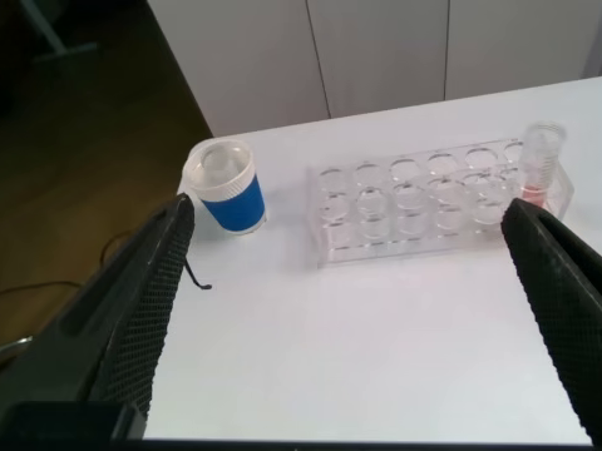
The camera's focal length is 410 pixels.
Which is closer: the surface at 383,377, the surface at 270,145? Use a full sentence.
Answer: Between the surface at 383,377 and the surface at 270,145, the one that comes first in depth is the surface at 383,377.
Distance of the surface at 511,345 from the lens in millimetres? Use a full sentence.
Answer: Relative to the camera, the surface at 511,345 sits at a depth of 342 millimetres.
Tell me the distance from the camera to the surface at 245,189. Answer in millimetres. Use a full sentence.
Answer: The surface at 245,189 sits 431 millimetres from the camera.
